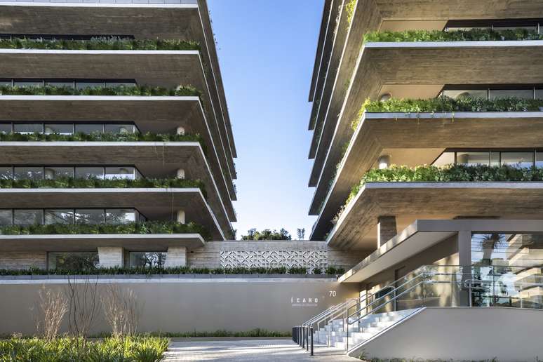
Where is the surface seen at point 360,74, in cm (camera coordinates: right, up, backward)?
(384, 459, -2275)

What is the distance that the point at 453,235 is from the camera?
49.6ft

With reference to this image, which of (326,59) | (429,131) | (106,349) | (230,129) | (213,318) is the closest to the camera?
(106,349)

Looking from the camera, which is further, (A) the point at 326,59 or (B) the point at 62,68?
(A) the point at 326,59

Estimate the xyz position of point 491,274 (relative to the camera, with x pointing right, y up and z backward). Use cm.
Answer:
(573, -244, -1382)

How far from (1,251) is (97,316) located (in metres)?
8.74

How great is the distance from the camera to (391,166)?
2153 centimetres

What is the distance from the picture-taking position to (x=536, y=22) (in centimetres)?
2350

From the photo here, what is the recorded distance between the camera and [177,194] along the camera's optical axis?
2975cm

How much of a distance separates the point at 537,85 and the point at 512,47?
4.11 metres

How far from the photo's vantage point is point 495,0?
70.4 feet

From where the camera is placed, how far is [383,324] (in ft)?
48.3

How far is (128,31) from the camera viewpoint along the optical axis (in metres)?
32.7

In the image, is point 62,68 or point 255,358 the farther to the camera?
point 62,68

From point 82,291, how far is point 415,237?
1946cm

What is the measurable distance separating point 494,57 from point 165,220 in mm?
20661

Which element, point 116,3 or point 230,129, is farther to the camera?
point 230,129

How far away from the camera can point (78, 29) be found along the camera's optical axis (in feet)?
107

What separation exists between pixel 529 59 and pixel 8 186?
89.0ft

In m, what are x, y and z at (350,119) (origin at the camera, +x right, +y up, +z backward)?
(4.14, 3.22, -27.80)

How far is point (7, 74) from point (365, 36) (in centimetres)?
2289

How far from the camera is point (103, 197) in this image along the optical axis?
30281 millimetres

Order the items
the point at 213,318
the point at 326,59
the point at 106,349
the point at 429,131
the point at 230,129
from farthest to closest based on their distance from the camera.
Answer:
the point at 230,129 → the point at 326,59 → the point at 213,318 → the point at 429,131 → the point at 106,349
